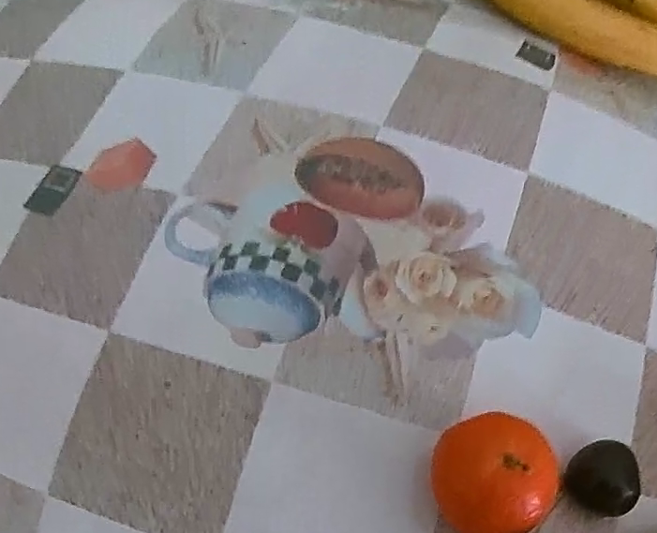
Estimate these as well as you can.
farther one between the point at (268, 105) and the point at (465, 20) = point at (465, 20)
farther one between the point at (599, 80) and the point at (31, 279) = point at (599, 80)
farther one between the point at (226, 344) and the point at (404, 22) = point at (404, 22)
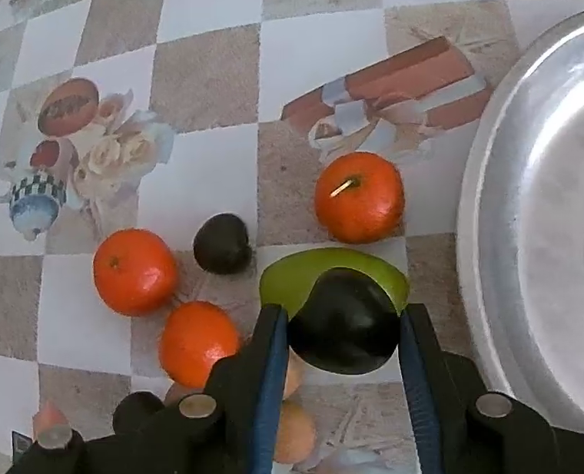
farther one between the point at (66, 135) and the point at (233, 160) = point at (66, 135)
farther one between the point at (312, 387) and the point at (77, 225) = point at (77, 225)
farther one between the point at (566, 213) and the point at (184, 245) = point at (184, 245)
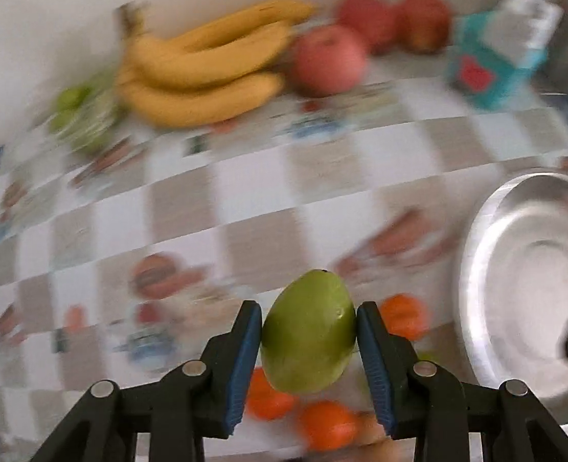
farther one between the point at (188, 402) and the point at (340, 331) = point at (340, 331)
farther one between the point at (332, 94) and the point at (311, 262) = point at (332, 94)
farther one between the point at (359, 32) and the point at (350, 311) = point at (359, 32)
